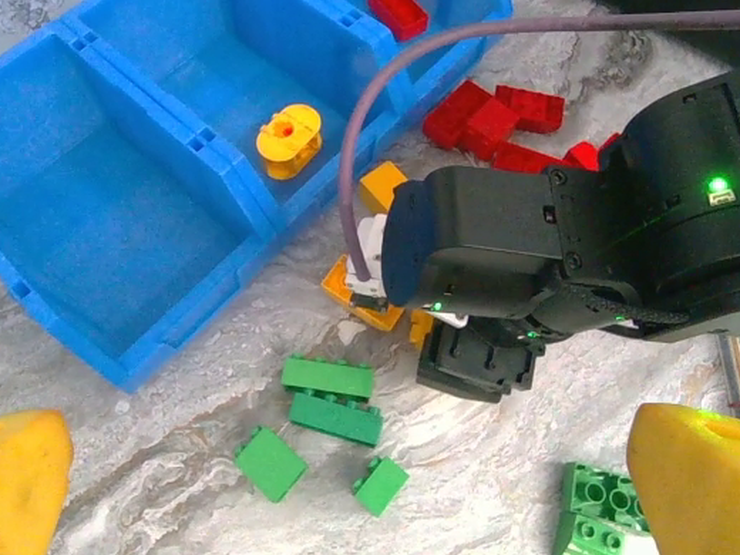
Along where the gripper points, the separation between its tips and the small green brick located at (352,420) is 8.6 inches.
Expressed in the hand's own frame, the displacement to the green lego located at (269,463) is 1.9 inches left, 8.9 inches down and 7.7 inches forward.
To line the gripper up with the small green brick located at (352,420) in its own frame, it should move 0.2 inches right and 8.3 inches down.
